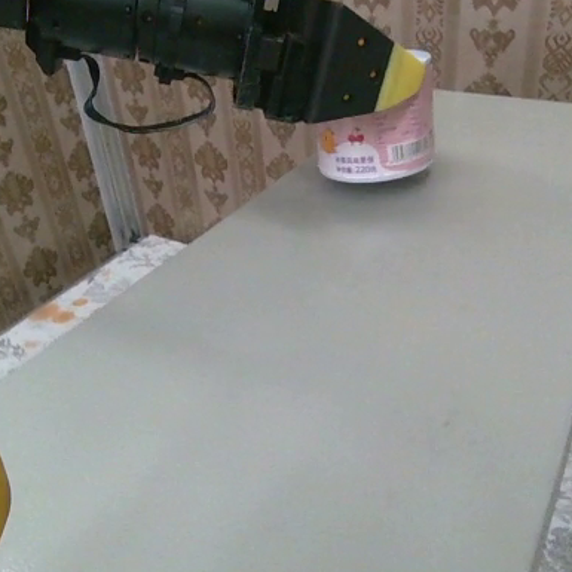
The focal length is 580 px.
gripper advance to level with the pink-labelled tin seen at (x=378, y=144): 260 millimetres
side shift to align with the pink-labelled tin seen at (x=378, y=144): right 53 millimetres
